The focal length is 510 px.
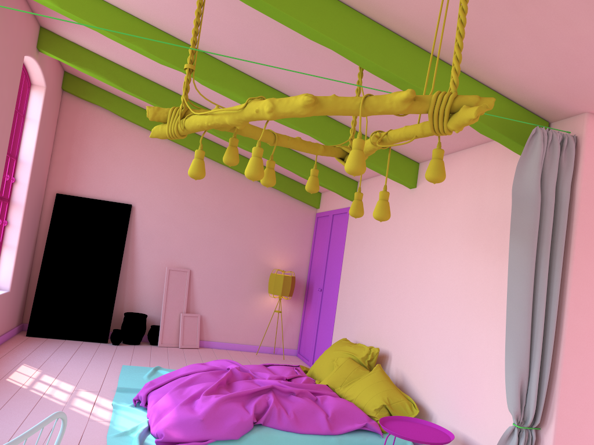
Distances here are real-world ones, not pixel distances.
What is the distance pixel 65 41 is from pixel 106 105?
5.91ft

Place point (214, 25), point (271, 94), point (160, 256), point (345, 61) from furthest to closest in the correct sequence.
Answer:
1. point (160, 256)
2. point (271, 94)
3. point (214, 25)
4. point (345, 61)

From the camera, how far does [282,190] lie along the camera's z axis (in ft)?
29.6

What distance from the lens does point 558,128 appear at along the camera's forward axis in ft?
12.3

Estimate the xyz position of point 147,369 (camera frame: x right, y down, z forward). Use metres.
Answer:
(-1.94, 1.83, 6.66)

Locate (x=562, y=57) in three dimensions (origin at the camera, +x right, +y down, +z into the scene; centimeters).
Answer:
(158, -102, 307)

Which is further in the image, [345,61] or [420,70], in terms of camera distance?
[345,61]

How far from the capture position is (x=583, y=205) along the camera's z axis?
348 cm

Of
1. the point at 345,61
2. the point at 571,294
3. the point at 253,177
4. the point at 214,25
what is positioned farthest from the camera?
the point at 214,25

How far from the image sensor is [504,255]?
4.12 metres

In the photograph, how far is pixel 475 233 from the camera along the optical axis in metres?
4.54

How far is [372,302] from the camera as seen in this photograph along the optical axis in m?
6.40

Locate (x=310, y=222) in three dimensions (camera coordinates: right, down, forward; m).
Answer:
(0.25, -0.10, 9.27)

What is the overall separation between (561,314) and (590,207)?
2.48 ft

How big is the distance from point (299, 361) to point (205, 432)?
465 cm

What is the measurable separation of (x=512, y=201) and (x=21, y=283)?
22.8ft

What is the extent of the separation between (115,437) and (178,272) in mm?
4448

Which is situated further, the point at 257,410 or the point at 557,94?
the point at 257,410

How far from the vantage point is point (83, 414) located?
15.4 ft

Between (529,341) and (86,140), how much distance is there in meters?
7.29

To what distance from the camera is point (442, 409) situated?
4.61m

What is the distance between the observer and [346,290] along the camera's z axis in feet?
24.0

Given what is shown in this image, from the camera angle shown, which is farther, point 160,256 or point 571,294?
point 160,256
